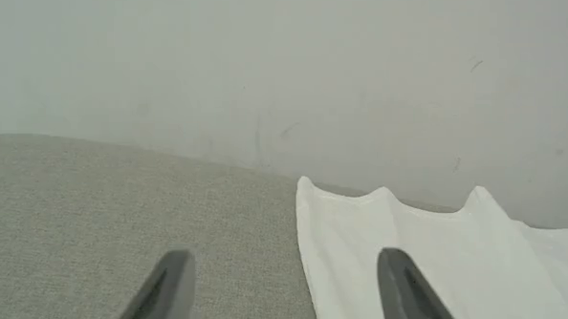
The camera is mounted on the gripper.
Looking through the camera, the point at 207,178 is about 42 cm away.
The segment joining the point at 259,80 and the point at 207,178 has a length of 20 cm.
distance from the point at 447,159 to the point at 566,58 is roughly 18 cm
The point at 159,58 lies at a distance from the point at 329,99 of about 21 cm.
